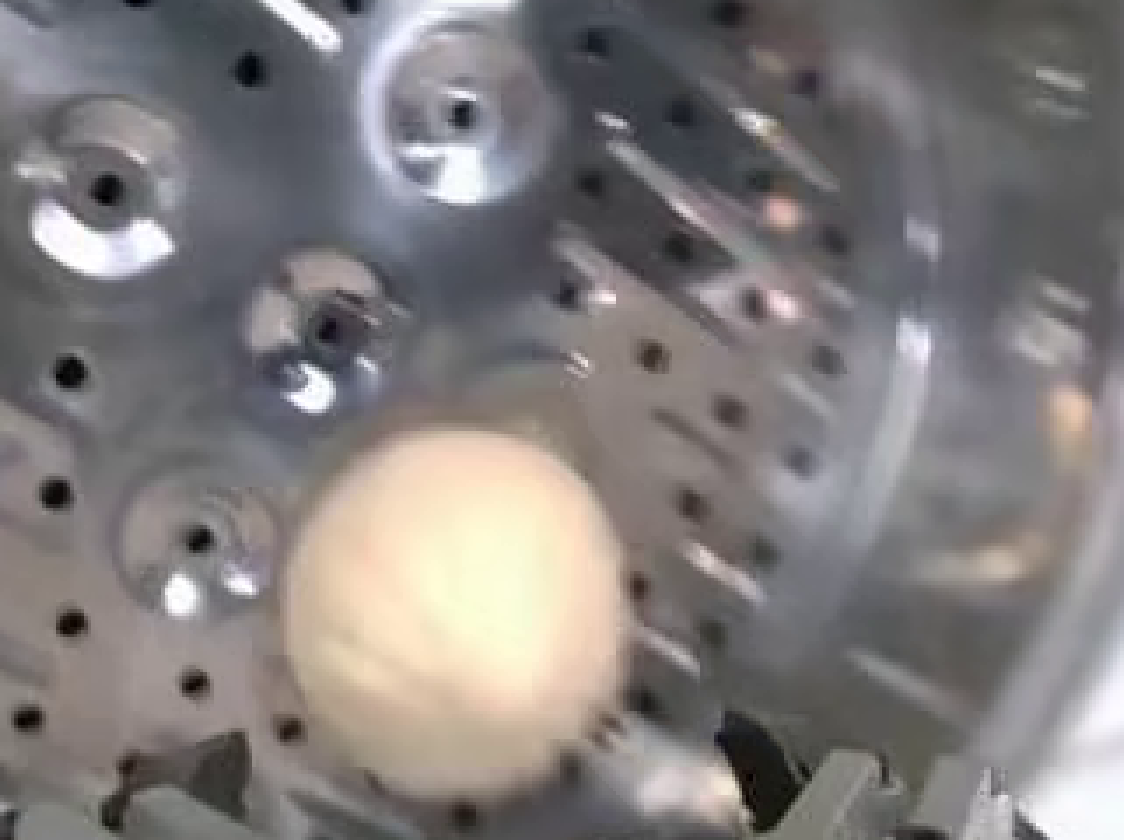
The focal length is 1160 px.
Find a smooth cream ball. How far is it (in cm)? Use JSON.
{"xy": [453, 617], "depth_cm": 20.9}
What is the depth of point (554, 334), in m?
0.25
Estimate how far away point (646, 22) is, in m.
0.24
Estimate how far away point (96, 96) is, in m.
0.22
